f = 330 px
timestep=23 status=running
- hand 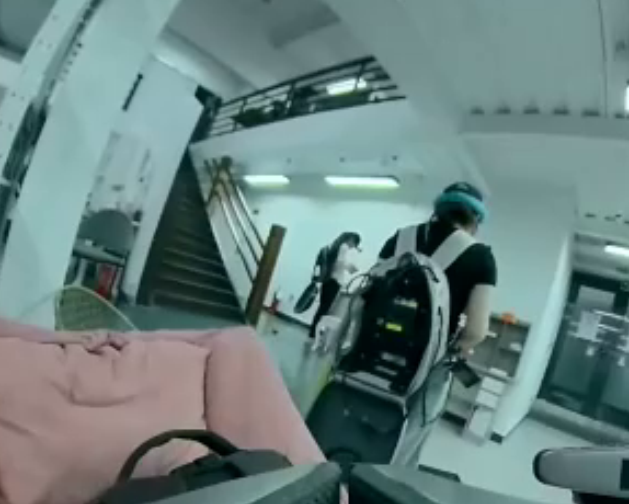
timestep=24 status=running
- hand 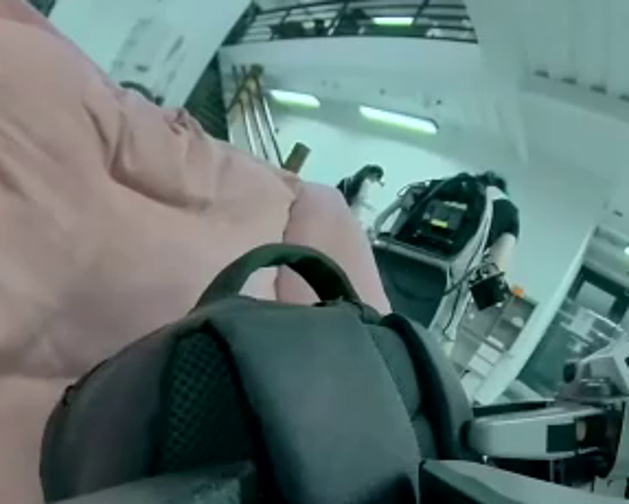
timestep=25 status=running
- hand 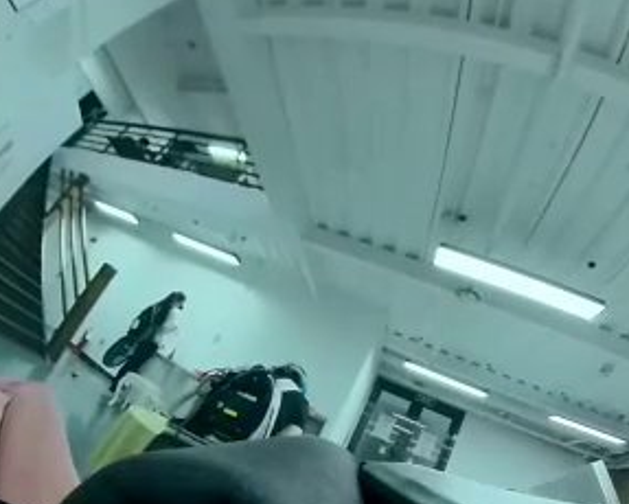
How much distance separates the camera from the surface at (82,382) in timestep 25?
3.41 metres
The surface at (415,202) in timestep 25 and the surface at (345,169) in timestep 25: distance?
0.60 metres
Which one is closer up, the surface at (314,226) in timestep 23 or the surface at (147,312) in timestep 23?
The surface at (147,312) in timestep 23
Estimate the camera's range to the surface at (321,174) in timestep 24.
4.85 metres
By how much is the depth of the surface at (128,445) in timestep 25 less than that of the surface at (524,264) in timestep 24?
1.66 metres
